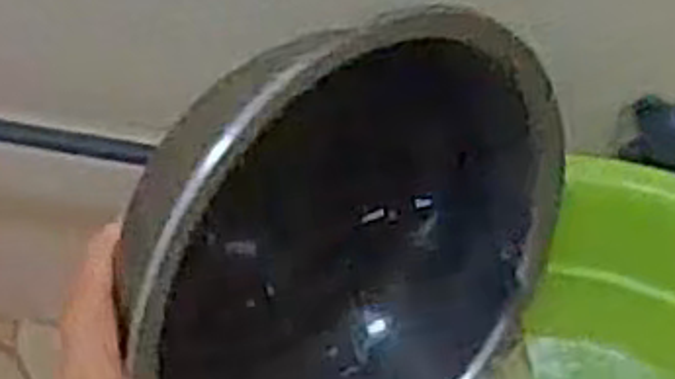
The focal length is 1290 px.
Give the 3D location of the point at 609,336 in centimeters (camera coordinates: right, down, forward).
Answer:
(13.2, 7.2, 62.9)

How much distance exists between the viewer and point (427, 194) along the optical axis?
54.3cm

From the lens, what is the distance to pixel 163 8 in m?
0.64

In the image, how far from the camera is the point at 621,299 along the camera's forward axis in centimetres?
61.8

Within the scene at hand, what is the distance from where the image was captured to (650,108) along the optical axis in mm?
612

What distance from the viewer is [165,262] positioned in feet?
1.33

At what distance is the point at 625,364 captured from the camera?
2.087ft

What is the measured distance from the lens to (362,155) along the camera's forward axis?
21.28 inches

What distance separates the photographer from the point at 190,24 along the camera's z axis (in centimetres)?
64.4

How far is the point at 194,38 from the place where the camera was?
647 millimetres

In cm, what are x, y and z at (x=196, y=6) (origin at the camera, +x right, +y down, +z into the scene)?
(-6.9, -8.9, 63.5)
